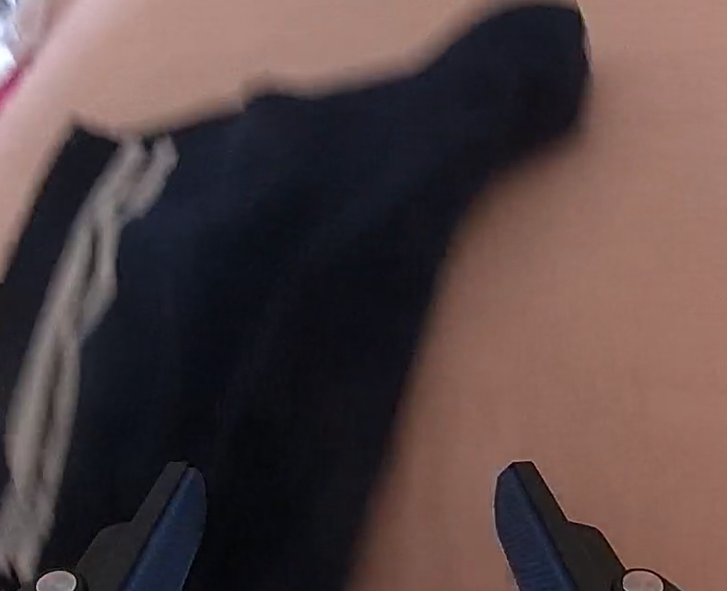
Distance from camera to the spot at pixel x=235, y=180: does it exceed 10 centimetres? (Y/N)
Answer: Y
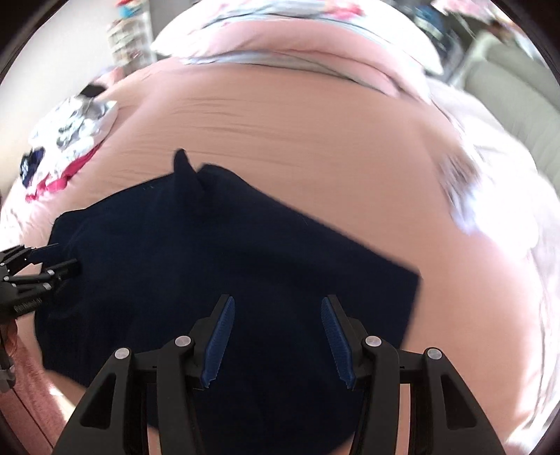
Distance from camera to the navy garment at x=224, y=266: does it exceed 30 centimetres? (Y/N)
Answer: N
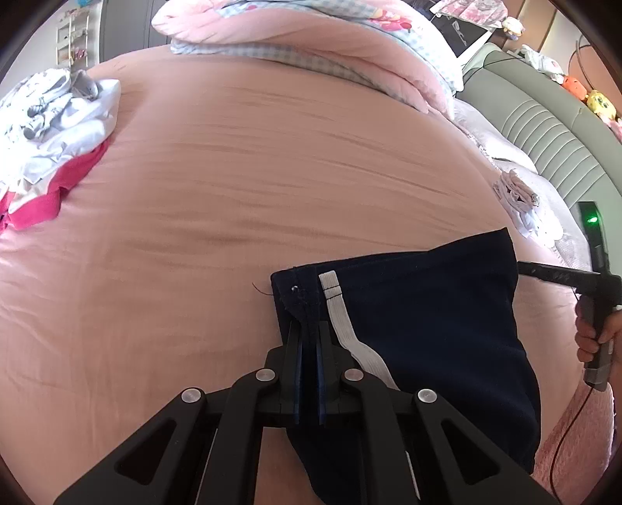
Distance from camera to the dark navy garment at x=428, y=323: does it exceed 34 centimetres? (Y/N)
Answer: N
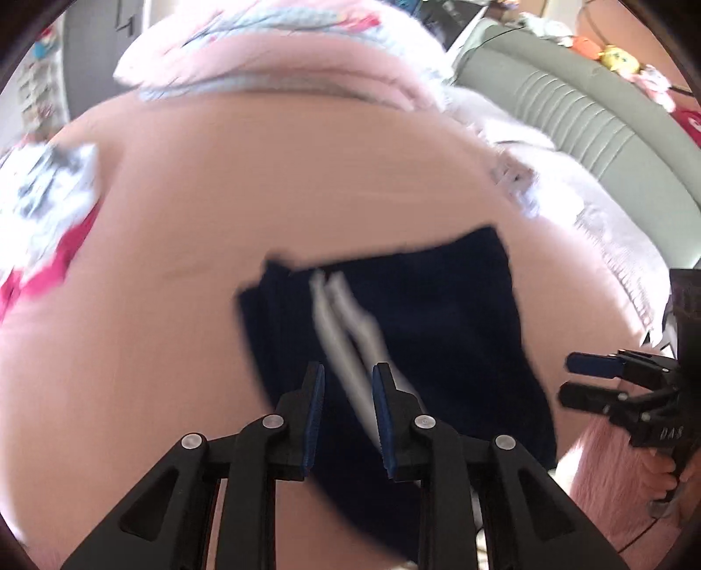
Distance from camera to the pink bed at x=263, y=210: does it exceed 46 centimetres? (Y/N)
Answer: N
